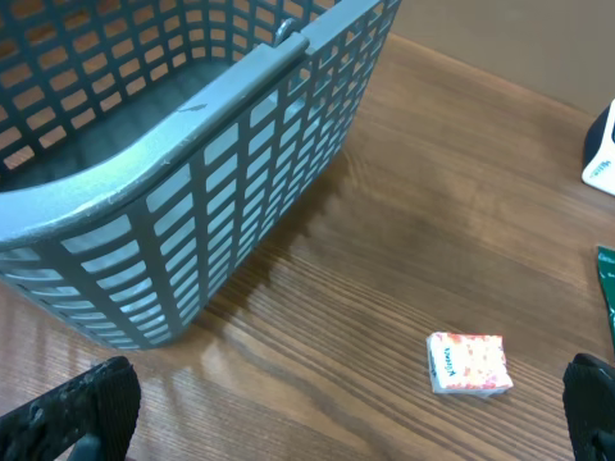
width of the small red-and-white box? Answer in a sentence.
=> The real-world width of the small red-and-white box is close to 7.2 cm.
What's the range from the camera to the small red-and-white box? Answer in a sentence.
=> The small red-and-white box sits 39.2 cm from the camera.
